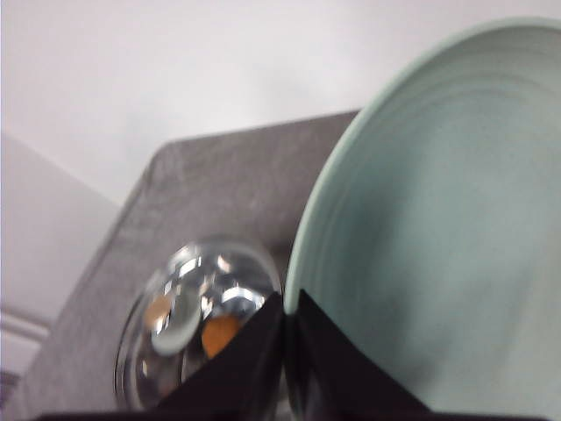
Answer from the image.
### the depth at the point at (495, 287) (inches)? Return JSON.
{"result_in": 6.5}

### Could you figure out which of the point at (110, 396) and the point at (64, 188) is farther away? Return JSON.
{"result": "point at (64, 188)"}

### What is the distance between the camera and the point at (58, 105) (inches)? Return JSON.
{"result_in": 42.9}

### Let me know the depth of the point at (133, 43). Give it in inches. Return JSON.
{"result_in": 30.2}

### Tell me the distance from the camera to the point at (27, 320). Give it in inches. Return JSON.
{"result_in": 55.5}

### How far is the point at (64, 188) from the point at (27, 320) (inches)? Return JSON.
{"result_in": 19.3}

